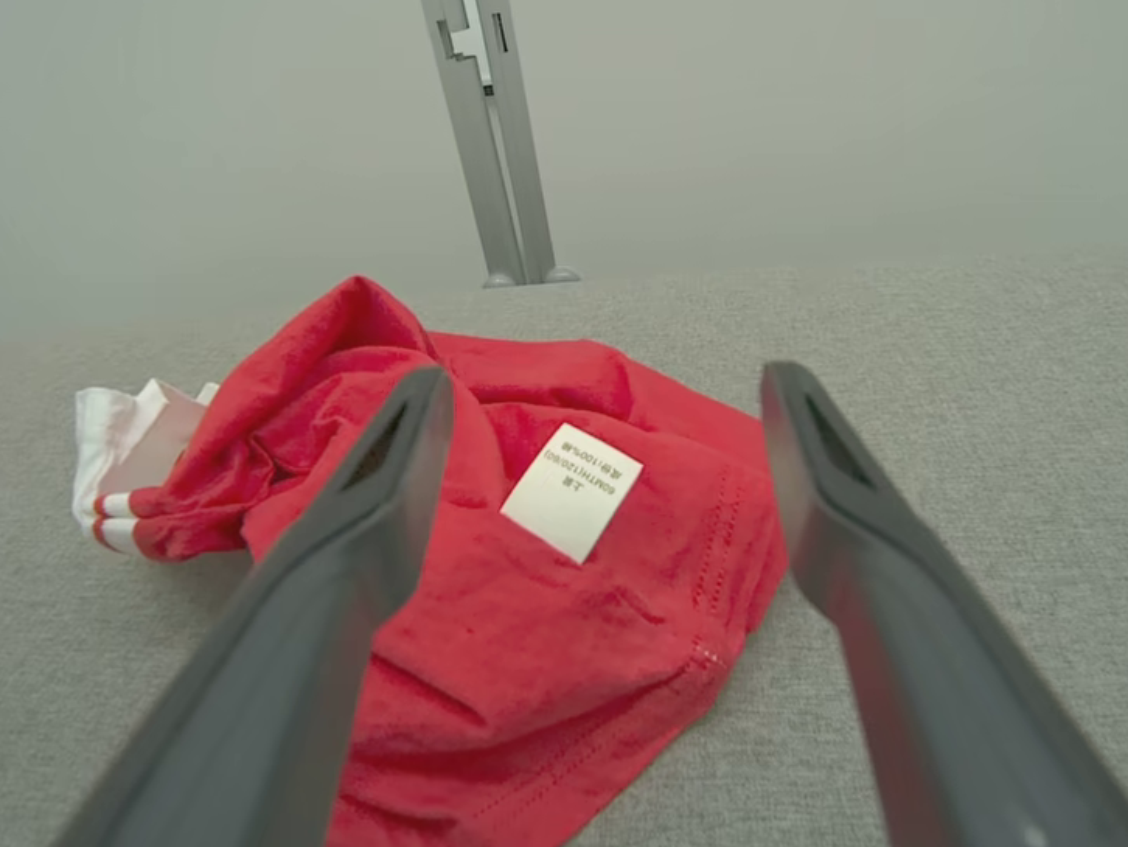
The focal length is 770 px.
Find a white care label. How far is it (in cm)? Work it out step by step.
Position in the image: (567, 494)
Opposite edges: (541, 537), (602, 441)
Apparent span = sqrt((602 - 541)**2 + (537 - 441)**2) = 114 px
Actual span ~ 3.1 cm
Distance from the camera = focal length * actual span / apparent span = 770 * 3.1 / 114 = 20.9 cm
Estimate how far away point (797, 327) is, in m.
0.394
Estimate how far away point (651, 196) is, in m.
0.776
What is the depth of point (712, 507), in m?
0.230
